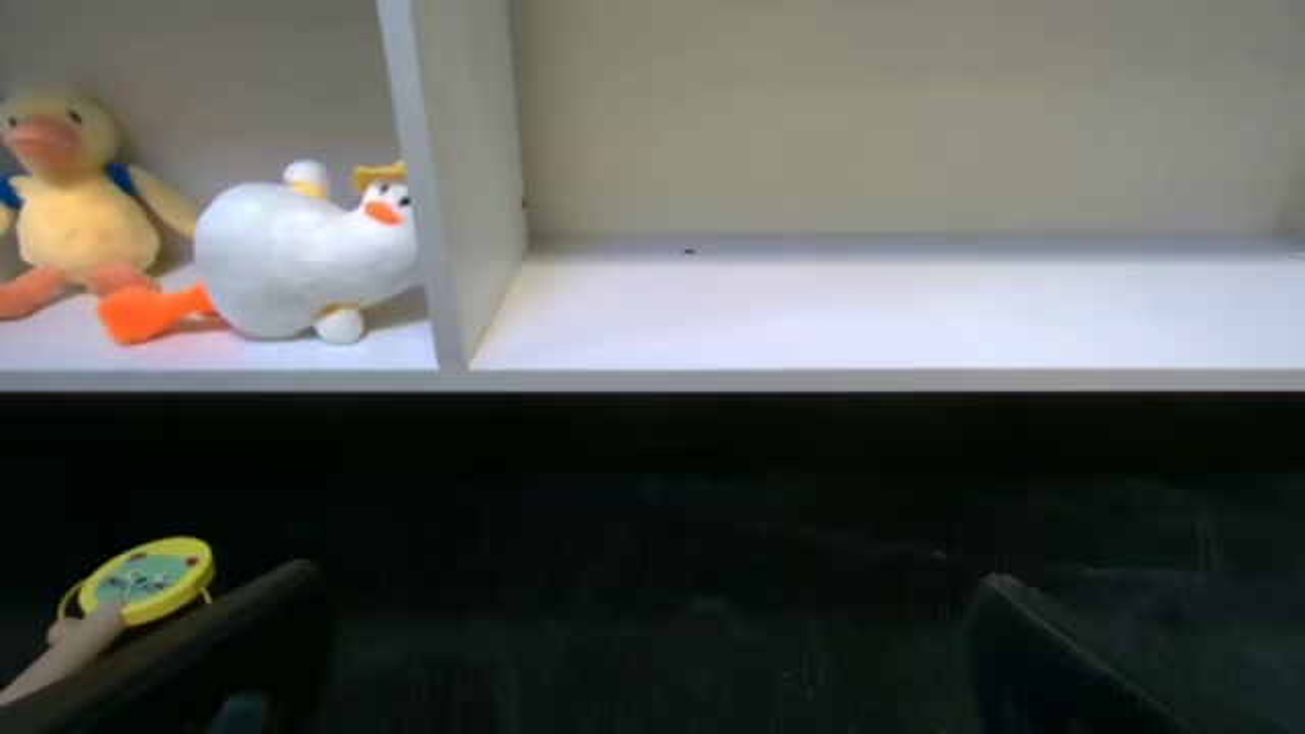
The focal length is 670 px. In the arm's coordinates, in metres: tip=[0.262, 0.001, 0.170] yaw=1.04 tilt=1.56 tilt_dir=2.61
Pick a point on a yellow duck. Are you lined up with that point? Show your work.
Yellow duck: pixel (88, 235)
Spot straight below the gripper: below the picture
Gap right in the picture ≈ -0.330 m
Gap up in the picture ≈ 0.293 m
Picture right, in the arm's axes = (cos(yaw), sin(yaw)) = (cos(1.04), sin(1.04)) = (0.506, 0.862)
Picture up, in the arm's axes = (-sin(yaw), cos(yaw)) = (-0.862, 0.506)
Move = gap right × picture right + gap up × picture up = -0.330 × (0.506, 0.862) + 0.293 × (-0.862, 0.506) = (-0.420, -0.136) m
New position = tip + move = (0.262, 0.001) + (-0.420, -0.136) = (-0.158, -0.135) m
Distance to move = √((-0.420)² + (-0.136)²) = 0.441 m
Lined up (within 0.02 m)? 0.441 ≥ 0.02, so no
